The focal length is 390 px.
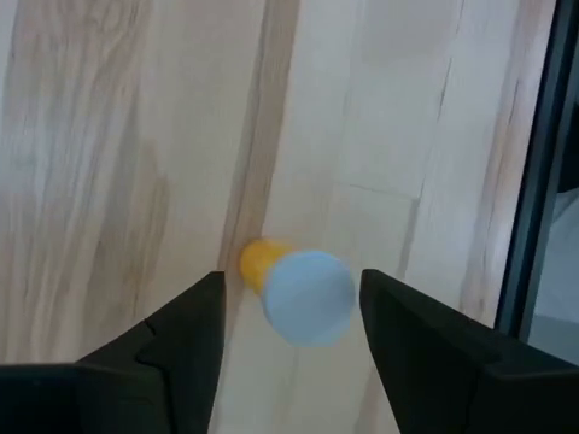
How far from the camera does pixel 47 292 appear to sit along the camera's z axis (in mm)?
143

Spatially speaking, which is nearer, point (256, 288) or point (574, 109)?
point (256, 288)

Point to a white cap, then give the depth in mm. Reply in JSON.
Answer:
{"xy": [308, 295], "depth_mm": 106}

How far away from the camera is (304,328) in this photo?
10.6cm

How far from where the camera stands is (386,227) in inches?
7.32

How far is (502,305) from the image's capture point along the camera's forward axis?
0.205 metres

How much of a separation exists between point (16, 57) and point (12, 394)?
0.149 m

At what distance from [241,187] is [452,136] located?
0.106 m

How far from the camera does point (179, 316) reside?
74mm

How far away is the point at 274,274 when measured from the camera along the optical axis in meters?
0.103

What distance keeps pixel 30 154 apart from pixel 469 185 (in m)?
0.195

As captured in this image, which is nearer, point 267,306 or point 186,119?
point 267,306

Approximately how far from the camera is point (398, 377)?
0.086 m

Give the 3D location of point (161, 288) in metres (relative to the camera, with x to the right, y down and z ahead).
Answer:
(-0.053, 0.029, 0.156)

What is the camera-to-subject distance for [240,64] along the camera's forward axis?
16.3 centimetres

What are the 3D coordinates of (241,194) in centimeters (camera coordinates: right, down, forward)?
(-2.1, -0.9, 16.5)

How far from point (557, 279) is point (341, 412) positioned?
0.135m

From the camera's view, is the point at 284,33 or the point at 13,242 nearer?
the point at 13,242
